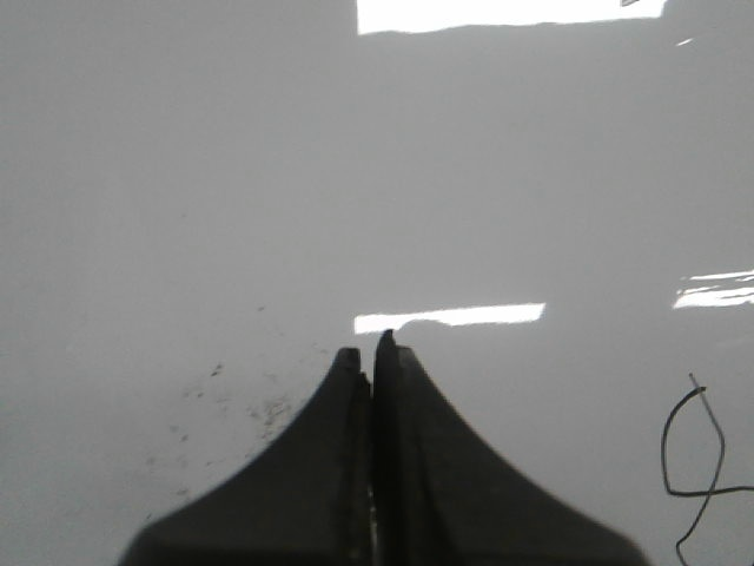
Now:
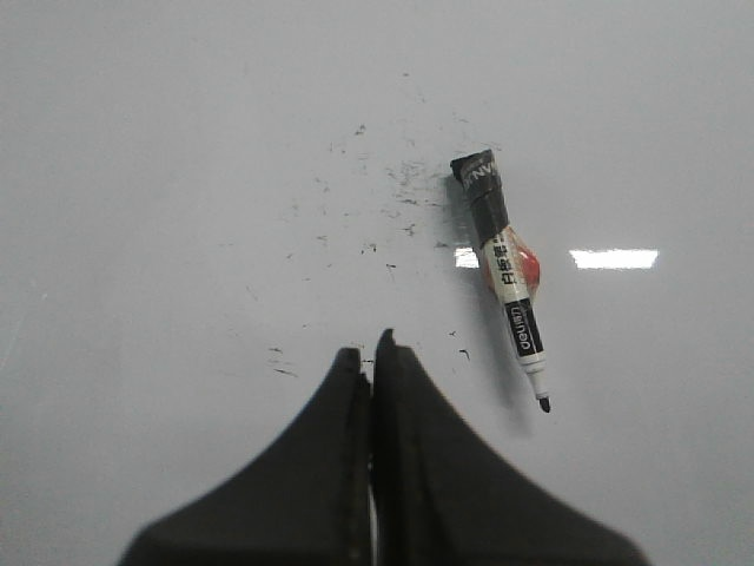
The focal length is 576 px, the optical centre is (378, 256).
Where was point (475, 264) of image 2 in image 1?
hidden
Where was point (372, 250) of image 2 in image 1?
hidden
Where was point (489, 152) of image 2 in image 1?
hidden
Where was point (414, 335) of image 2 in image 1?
out of view
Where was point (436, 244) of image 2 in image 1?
hidden
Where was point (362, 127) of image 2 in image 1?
[215, 370]
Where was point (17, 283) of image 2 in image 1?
out of view
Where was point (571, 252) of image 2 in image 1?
hidden
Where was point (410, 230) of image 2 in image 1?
hidden
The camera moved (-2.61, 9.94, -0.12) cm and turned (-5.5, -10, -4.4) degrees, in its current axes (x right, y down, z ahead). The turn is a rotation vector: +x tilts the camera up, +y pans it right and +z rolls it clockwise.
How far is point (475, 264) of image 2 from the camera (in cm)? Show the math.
Same point in image 1: hidden, so can't triangulate
Depth ≈ 32.1 cm
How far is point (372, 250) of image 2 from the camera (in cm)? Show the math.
Same point in image 1: hidden, so can't triangulate
Depth ≈ 32.6 cm
